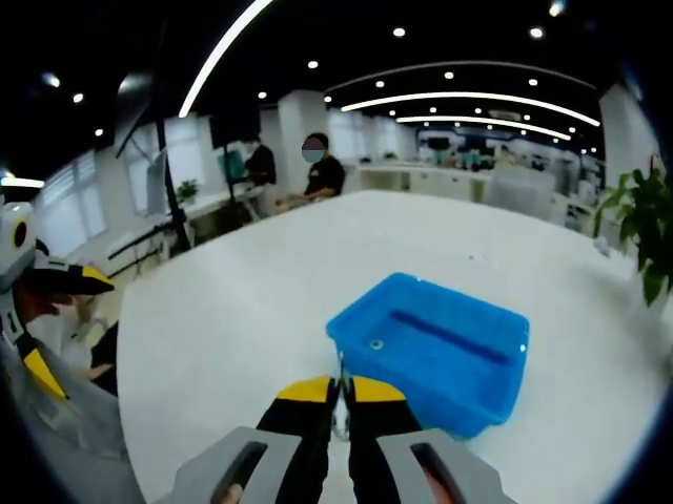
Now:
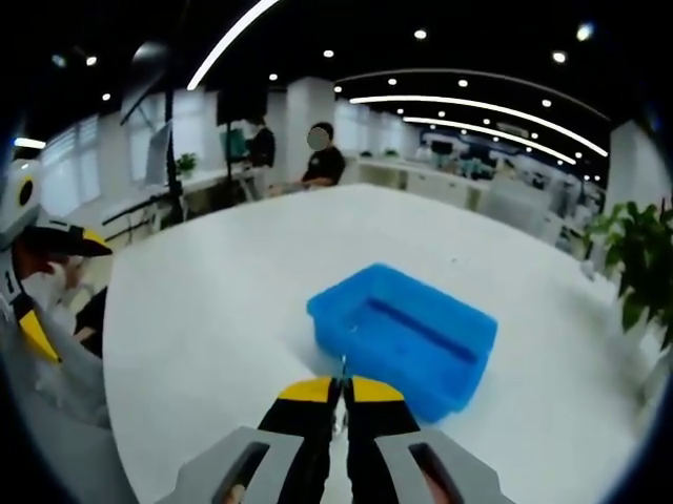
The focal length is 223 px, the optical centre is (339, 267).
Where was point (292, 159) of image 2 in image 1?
[293, 173]
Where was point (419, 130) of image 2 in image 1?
[413, 129]
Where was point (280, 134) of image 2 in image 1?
[277, 151]
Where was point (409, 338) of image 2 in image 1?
[438, 348]
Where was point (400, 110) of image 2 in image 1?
[392, 112]
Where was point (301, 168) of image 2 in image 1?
[302, 182]
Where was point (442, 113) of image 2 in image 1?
[433, 109]
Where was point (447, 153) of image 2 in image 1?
[444, 148]
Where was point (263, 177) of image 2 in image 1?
[266, 196]
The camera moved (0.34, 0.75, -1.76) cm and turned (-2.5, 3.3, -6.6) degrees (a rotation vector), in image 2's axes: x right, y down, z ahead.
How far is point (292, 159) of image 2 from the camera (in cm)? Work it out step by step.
In image 1: (293, 173)
Lens distortion: too large to triangulate
Depth by eye ≈ 342.4 cm
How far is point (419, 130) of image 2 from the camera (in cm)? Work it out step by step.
In image 1: (413, 129)
Lens distortion: too large to triangulate
Depth by eye ≈ 422.1 cm
